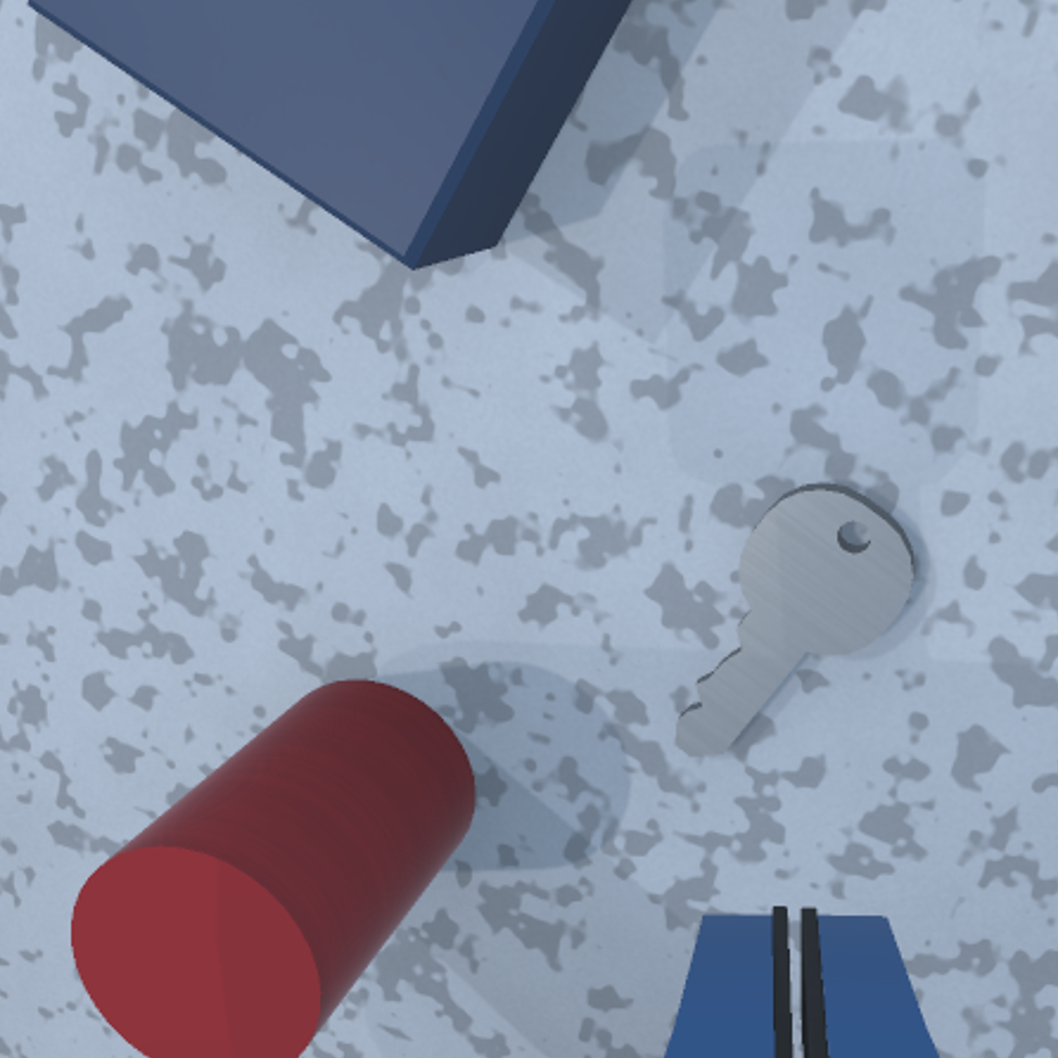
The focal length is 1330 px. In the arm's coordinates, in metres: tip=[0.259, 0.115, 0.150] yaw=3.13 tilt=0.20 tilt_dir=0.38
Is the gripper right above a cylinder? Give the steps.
Cylinder: at (273, 883)
Going straight down, the gripper lands at: (873, 656)
Offset right in the image ≈ -0.058 m
Offset up in the image ≈ -0.013 m
Image right, in the arm's axes = (cos(yaw), sin(yaw)) = (cos(3.13), sin(3.13)) = (-1.000, 0.012)
Image up, in the arm's axes = (-sin(yaw), cos(yaw)) = (-0.012, -1.000)
Move = offset right · image right + offset up · image up = -0.058 · (-1.000, 0.012) + (-0.013) · (-0.012, -1.000) = (0.058, 0.012) m
Target = tip + move = (0.259, 0.115) + (0.058, 0.012) = (0.317, 0.127) m
Length of the move = √(0.058² + 0.012²) = 0.059 m
Lined up (within 0.02 m)? 0.059 ≥ 0.02, so no
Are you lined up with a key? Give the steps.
Key: at (800, 603)
Going straight down, the gripper lands at: (873, 656)
Offset right in the image ≈ -0.008 m
Offset up in the image ≈ 0.008 m
Image right, in the arm's axes = (cos(yaw), sin(yaw)) = (cos(3.13), sin(3.13)) = (-1.000, 0.012)
Image up, in the arm's axes = (-sin(yaw), cos(yaw)) = (-0.012, -1.000)
Move = offset right · image right + offset up · image up = -0.008 · (-1.000, 0.012) + 0.008 · (-0.012, -1.000) = (0.008, -0.008) m
Target = tip + move = (0.259, 0.115) + (0.008, -0.008) = (0.267, 0.107) m
Length of the move = √(0.008² + (-0.008)²) = 0.011 m
Lined up (within 0.02 m)? 0.011 < 0.02, so yes
